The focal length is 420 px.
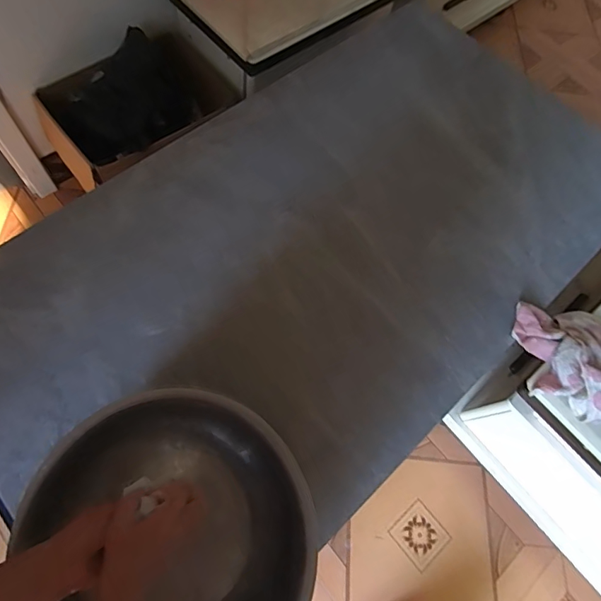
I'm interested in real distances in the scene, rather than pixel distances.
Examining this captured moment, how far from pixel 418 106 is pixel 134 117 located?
2.261 feet

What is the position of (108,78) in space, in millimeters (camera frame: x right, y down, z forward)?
(-500, -574, 1043)

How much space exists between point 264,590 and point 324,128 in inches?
33.84

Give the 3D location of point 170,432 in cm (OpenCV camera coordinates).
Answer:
(-20.0, 20.0, 62.8)

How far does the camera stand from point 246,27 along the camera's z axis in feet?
3.35

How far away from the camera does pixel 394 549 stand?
1088 millimetres

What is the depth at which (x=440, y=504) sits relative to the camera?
3.679 ft

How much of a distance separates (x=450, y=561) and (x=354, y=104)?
1109 mm

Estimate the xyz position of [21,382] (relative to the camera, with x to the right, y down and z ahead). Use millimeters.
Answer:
(-460, 134, 658)

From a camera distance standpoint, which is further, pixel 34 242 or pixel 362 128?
pixel 362 128

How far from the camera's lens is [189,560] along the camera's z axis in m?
0.61

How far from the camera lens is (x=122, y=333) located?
72.4 centimetres

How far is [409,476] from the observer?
1.18m

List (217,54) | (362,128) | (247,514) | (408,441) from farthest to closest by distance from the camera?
(217,54)
(362,128)
(408,441)
(247,514)

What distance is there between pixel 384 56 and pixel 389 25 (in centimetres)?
14.7

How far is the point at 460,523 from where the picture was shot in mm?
1102

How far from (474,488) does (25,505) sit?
1031mm

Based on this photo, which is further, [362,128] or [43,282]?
[362,128]

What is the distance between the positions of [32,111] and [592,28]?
7.959ft

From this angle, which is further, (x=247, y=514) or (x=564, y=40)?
(x=564, y=40)

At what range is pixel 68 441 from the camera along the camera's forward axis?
21.69 inches

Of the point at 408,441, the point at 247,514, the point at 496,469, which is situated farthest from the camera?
the point at 496,469

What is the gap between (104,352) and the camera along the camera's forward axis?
2.311 feet
